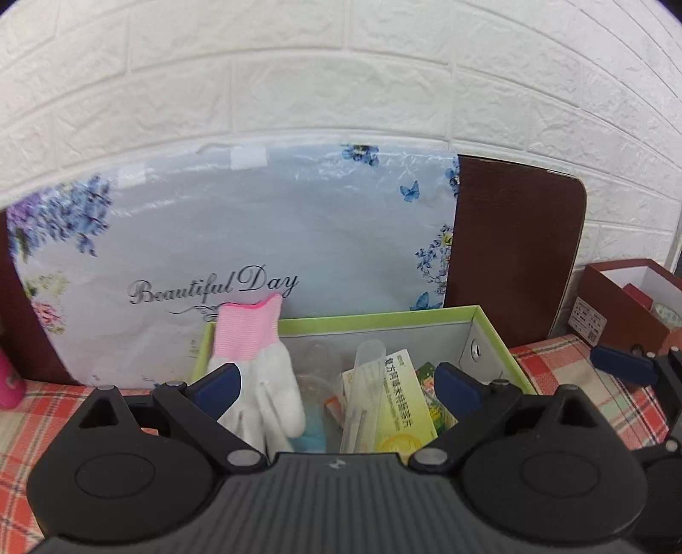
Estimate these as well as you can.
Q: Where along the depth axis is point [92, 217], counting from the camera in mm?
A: That's 225 mm.
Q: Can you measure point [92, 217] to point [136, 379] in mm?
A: It's about 209 mm.
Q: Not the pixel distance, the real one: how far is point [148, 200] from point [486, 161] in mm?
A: That's roughly 316 mm.
